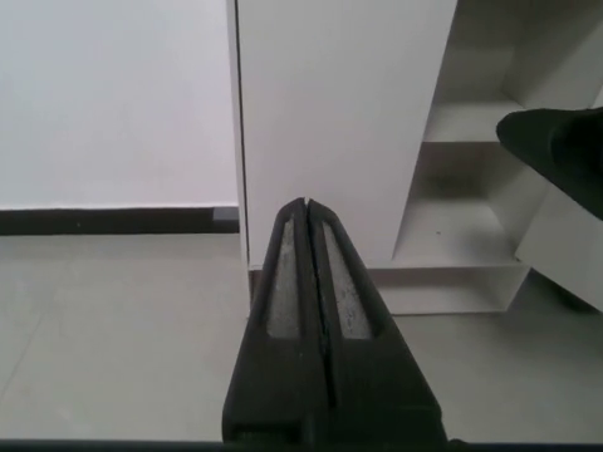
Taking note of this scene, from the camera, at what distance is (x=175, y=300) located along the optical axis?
72.0 centimetres

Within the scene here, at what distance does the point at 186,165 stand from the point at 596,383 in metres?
0.79

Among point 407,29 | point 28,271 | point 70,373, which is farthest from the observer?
point 28,271

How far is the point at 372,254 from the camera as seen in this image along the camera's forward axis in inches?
24.85

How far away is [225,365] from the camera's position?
63.8 centimetres

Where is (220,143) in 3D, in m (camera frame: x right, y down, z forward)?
(-0.152, -0.152, 0.745)

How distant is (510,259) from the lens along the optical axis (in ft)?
2.22

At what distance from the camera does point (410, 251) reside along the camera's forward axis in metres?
0.68

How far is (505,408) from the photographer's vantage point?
0.64 m

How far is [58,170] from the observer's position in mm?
738

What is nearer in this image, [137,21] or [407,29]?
[407,29]

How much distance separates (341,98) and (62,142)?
0.54m

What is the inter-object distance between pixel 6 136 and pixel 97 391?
47.9 centimetres

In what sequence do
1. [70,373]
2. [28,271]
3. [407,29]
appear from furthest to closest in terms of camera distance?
1. [28,271]
2. [70,373]
3. [407,29]

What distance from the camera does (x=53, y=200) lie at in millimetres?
773

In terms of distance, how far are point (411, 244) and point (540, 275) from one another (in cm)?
33.7

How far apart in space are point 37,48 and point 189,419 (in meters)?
0.62

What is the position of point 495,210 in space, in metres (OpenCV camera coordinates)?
(0.346, -0.028, 0.757)

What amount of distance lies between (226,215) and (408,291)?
0.39m

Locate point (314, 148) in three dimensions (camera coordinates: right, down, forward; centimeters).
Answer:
(1.4, -9.5, 50.6)

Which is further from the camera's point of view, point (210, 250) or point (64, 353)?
point (210, 250)

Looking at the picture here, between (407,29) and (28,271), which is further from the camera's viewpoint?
(28,271)

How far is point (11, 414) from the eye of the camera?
55.2cm
